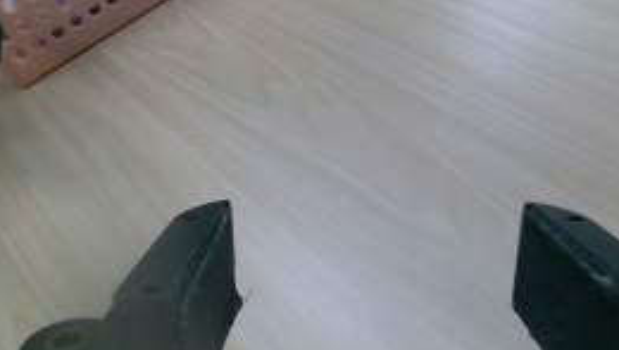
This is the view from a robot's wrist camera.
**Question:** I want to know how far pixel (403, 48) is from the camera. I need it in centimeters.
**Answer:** 30.7 centimeters

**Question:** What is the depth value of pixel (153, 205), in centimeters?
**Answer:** 27.2 centimeters

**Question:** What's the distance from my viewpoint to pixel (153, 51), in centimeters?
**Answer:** 37.1 centimeters

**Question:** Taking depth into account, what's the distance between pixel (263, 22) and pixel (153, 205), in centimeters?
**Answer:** 15.7 centimeters

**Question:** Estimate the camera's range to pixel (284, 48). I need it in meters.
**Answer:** 0.335 meters

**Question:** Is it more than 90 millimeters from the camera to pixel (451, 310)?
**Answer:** yes

